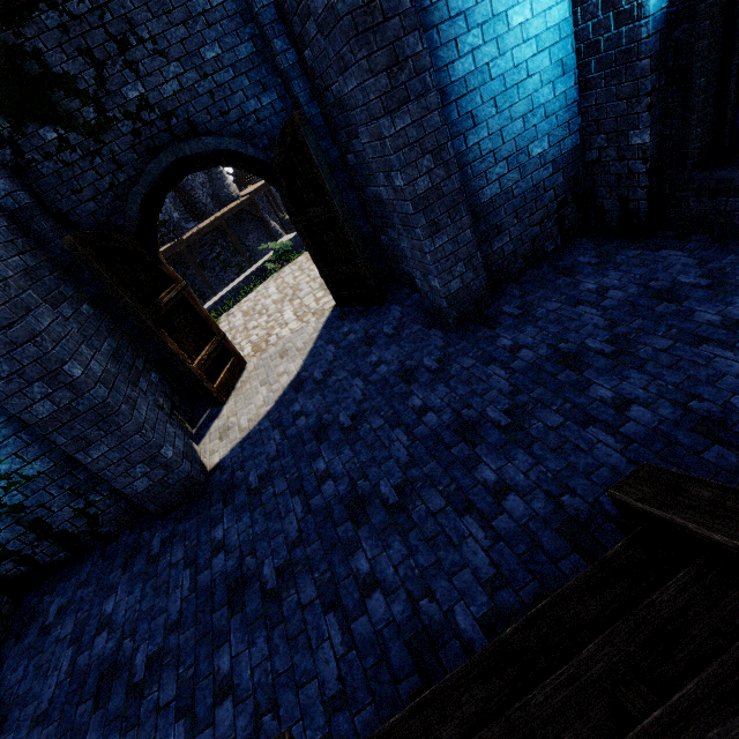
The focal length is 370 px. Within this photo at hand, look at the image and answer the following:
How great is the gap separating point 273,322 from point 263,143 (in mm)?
4061

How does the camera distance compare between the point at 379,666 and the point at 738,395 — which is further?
the point at 738,395

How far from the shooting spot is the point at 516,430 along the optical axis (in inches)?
156

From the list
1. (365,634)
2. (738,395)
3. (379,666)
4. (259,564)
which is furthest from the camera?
(259,564)

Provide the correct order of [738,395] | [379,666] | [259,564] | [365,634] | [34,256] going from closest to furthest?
1. [379,666]
2. [365,634]
3. [738,395]
4. [259,564]
5. [34,256]

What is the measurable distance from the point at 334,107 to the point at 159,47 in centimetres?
278

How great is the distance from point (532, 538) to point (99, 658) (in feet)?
15.3

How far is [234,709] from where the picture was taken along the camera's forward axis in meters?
3.04

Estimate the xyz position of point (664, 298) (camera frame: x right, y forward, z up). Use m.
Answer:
(3.59, 4.49, 0.86)

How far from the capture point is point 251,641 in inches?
134

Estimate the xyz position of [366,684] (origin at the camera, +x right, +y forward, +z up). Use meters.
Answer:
(-0.02, 2.80, -2.38)

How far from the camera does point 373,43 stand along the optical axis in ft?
12.8

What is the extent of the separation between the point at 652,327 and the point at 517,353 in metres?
1.46

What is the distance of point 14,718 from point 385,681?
13.6ft

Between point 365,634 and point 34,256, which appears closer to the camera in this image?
point 365,634

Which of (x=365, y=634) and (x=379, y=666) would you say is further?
(x=365, y=634)

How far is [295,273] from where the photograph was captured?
12.1 meters

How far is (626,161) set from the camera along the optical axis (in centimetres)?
514

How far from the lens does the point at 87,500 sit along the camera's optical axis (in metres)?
5.09

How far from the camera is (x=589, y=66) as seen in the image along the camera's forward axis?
4.88 meters

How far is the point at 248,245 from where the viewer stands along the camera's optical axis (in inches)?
1159

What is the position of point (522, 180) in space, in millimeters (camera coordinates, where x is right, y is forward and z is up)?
(2303, 5562, 2842)

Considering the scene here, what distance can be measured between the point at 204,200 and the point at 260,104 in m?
24.2
